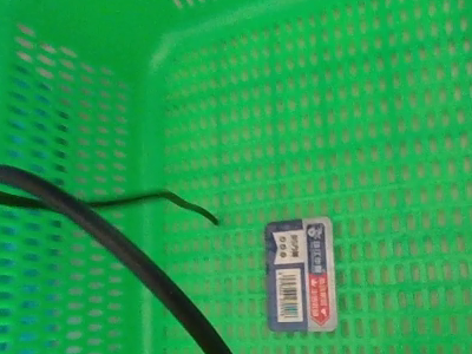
the way the green basket at column 419, row 97 has to move sideways to be horizontally centred in the shot: left.
The green basket at column 419, row 97 is placed, relative to the small tag, to the right in this shot.
Sliding the small tag over to the green basket at column 419, row 97 would move it in the image in this vertical direction: up.
